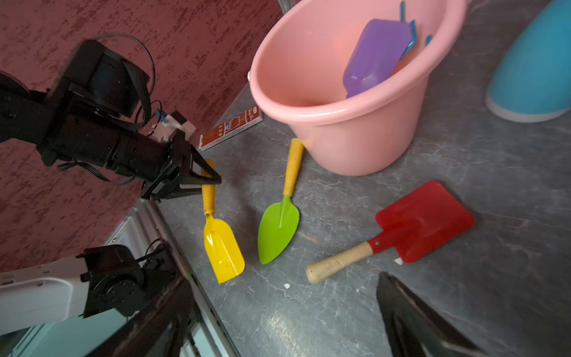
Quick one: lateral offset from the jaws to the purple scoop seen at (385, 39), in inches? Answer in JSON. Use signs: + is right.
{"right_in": 5.0}

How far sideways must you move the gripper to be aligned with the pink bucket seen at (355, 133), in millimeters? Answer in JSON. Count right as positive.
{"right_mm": 77}

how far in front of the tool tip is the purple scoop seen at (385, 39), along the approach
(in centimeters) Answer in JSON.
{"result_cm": 23.3}

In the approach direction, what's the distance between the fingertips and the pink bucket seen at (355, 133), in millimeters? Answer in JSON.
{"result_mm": 148}

